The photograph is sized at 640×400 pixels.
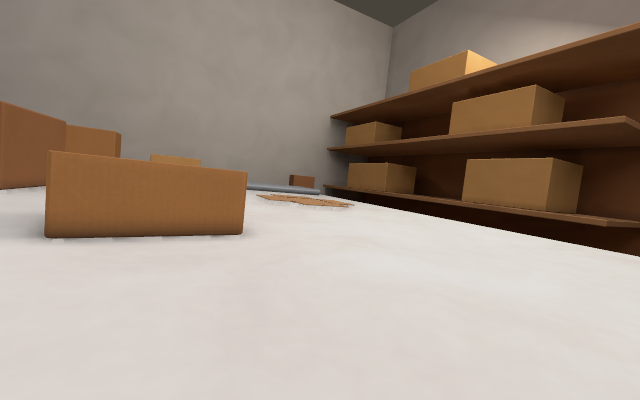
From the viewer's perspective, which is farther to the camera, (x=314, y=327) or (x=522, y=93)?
(x=522, y=93)

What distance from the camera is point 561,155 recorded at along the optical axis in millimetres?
1876

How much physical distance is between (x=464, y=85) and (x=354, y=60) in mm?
1839

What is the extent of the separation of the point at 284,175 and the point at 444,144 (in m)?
1.697

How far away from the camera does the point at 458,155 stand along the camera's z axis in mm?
2543

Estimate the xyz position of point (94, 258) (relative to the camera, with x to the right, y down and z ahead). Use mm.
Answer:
(-284, 74, 358)

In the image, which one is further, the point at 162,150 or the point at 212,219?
the point at 162,150

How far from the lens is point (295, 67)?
310.9 centimetres

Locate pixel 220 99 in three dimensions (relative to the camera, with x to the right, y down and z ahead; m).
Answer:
(-0.976, -0.986, 2.789)

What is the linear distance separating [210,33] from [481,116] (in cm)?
247.0

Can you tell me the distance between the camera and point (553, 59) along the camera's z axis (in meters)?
1.477

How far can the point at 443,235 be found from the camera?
875 millimetres

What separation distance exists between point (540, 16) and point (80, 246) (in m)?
3.071

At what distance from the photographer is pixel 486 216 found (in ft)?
7.509

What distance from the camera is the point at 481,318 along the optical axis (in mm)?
302

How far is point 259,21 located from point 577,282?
3.261 m

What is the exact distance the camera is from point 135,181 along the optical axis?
0.468 metres

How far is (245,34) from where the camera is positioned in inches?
111.47

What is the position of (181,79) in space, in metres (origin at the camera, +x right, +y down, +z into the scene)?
(-1.274, -1.108, 2.615)

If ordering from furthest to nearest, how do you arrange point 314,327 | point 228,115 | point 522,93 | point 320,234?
1. point 228,115
2. point 522,93
3. point 320,234
4. point 314,327

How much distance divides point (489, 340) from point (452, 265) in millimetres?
273

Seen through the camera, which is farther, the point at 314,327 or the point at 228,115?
the point at 228,115

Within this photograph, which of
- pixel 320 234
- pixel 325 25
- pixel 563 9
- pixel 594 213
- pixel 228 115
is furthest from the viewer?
pixel 325 25
